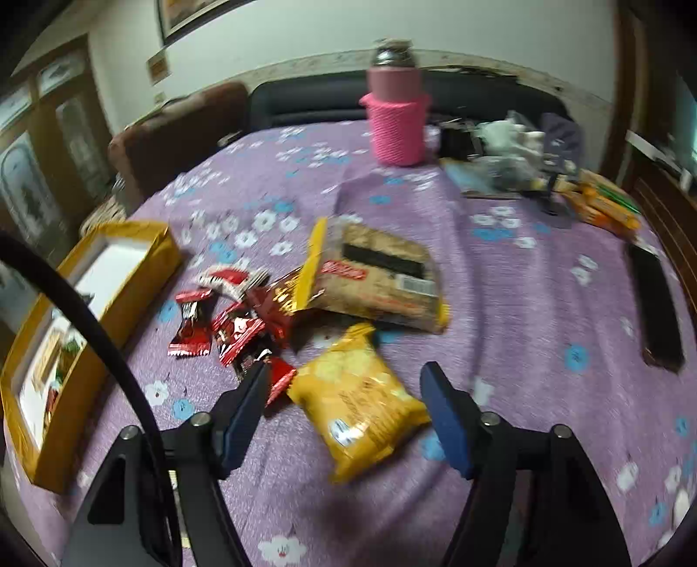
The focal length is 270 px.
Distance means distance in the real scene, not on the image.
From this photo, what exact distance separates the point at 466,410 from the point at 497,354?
0.10 m

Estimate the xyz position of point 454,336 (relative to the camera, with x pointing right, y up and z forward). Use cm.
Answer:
(6.7, -2.6, 15.6)

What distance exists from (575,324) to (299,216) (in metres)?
0.27

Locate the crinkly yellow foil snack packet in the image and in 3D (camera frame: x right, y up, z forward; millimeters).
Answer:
(361,410), at (7, -53, 116)

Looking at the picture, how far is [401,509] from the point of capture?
0.10 metres

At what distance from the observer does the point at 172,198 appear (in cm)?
36.2

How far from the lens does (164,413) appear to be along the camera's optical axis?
0.14 m

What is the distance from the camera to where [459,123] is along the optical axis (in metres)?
0.31

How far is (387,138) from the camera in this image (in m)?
0.31

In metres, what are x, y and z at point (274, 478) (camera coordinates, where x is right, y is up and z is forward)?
(-0.039, -0.101, 0.120)

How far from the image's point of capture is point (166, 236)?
0.733 feet

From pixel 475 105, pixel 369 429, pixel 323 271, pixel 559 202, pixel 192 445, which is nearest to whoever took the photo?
pixel 192 445

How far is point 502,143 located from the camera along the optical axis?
0.977 ft

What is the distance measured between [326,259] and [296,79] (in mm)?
1552

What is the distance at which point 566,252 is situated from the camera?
7.80 inches

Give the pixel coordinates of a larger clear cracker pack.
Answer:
(384, 271)

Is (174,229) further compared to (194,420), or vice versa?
(174,229)

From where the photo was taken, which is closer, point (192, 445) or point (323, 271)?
point (192, 445)

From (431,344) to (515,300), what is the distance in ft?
0.26
